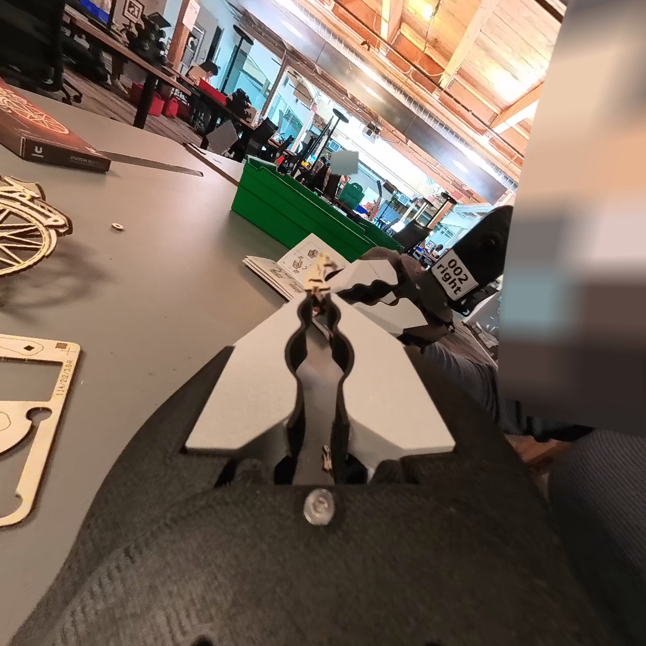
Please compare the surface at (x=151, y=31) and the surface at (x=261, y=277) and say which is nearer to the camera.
The surface at (x=261, y=277).
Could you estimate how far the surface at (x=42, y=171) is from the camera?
It's about 272 mm away.
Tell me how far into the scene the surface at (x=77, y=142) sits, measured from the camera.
Maybe 323 mm.
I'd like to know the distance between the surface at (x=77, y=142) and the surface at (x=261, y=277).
I get 261 mm.
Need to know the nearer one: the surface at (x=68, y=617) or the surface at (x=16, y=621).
It's the surface at (x=68, y=617).
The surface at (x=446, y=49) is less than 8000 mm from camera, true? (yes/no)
yes
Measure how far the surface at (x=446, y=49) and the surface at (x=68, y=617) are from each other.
It's about 6499 mm.
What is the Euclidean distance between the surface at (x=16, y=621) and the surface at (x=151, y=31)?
They're about 3761 mm apart.
